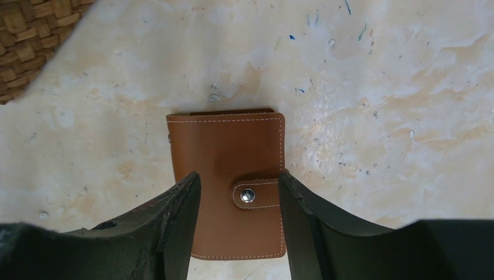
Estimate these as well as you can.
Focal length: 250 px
If the woven basket seen at 38,21 were pushed a little toward the left edge of the frame, would it get farther from the centre? yes
If one sentence says the woven basket seen at 38,21 is not left of centre and another says the woven basket seen at 38,21 is not right of centre, which sentence is correct, the first or the second? the second
